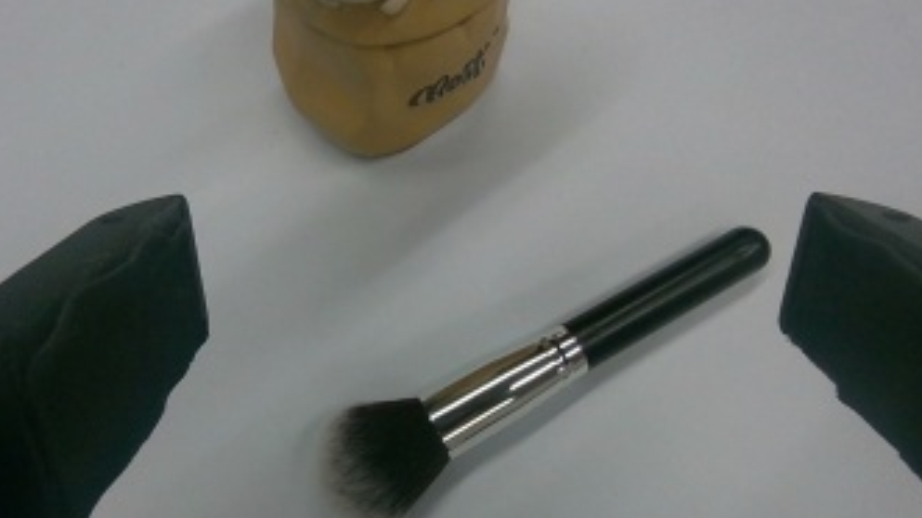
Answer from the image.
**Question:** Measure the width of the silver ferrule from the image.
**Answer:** About 17 millimeters

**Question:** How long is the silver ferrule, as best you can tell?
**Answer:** About 50 millimeters

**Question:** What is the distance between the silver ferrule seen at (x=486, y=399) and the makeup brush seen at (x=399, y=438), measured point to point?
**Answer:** About 28 millimeters

